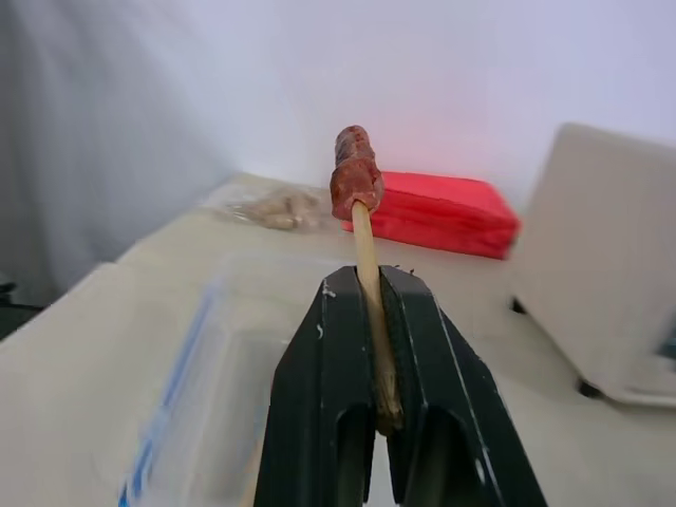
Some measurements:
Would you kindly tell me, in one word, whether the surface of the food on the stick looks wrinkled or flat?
Wrinkled
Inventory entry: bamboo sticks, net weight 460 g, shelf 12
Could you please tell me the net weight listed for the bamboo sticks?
The listed net weight is 460 g.
What's the as-the-crow-flies distance from the spot at (89, 153) to the wooden skewer at (370, 277) in cm?
89.7 centimetres.
Tell me: the spot at (68, 156) or the spot at (330, 335), which is nearer the camera?
The spot at (330, 335).
Camera-to-spot at (106, 200) range in cm?
83.4 centimetres.
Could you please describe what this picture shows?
A dark gripper holds a wooden stick with a reddish-brown piece of food on its end above a pale table, with a red pouch-like object, a clear plastic bag, a clear container and a whitish appliance around it.
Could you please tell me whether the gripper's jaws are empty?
No, they are not.
Is the camera more than 20 centimetres away from the wooden skewer at (370, 277)? (Y/N)
N.
